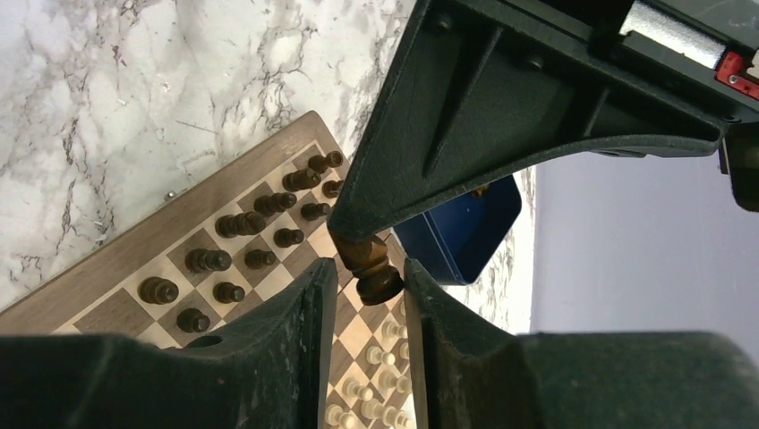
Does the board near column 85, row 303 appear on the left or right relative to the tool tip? left
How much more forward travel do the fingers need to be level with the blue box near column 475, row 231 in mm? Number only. 250
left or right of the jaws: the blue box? right
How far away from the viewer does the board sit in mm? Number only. 224
